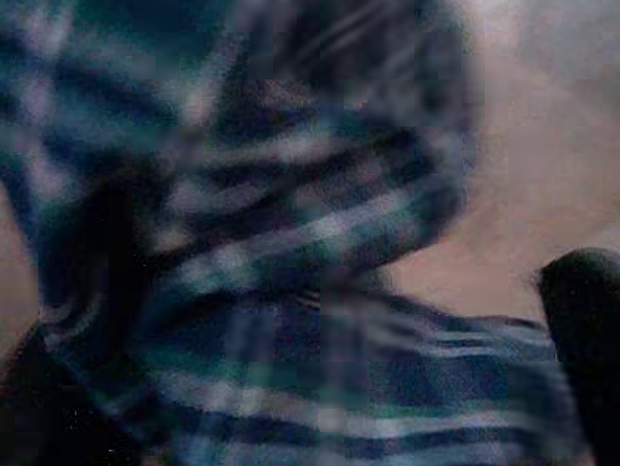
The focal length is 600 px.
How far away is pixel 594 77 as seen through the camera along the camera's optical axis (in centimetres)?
89.4

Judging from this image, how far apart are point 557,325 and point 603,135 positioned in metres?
0.885

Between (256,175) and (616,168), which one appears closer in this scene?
(256,175)

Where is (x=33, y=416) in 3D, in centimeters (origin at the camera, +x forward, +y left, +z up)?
(6.0, 2.8, -1.9)

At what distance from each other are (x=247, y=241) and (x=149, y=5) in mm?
27

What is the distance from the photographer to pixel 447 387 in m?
0.078

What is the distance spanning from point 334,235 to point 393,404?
0.022 meters

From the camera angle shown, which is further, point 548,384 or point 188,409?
point 548,384

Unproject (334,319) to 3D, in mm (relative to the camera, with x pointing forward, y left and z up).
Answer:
(73, -3, -11)

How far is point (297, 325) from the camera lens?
70 millimetres

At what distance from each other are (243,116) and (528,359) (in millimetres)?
57

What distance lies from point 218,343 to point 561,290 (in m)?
0.056

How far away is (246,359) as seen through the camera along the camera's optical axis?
0.212 ft

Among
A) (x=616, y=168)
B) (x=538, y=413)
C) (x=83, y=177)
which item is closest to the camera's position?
(x=83, y=177)

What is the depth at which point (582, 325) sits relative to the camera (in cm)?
8.5

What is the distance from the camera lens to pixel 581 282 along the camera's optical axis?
8.7cm

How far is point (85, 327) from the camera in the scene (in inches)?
2.47

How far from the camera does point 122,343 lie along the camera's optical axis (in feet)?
0.211

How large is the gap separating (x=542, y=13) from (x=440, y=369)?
97.9cm

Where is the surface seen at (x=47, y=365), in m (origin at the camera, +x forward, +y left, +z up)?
(0.063, 0.028, -0.014)

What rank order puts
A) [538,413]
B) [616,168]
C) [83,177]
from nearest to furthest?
[83,177]
[538,413]
[616,168]

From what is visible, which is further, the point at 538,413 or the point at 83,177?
the point at 538,413

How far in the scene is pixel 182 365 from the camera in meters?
0.064
